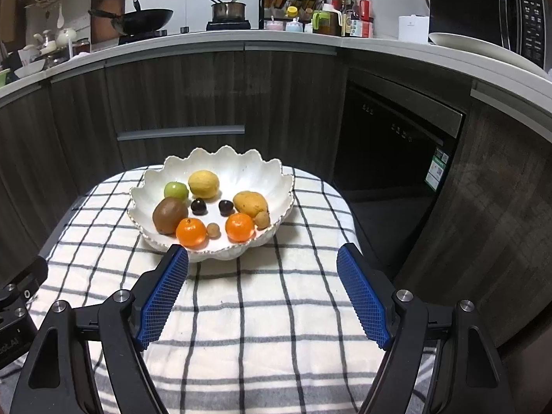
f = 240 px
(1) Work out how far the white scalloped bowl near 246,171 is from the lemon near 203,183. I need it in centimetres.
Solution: 10.5 cm
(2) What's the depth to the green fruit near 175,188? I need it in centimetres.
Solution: 41.9 cm
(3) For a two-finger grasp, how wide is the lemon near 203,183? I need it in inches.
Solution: 2.3 in
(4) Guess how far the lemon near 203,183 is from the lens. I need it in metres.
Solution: 0.434 m
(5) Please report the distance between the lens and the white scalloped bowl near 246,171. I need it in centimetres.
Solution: 50.2 cm
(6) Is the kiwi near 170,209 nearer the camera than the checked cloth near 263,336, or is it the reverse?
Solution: the checked cloth
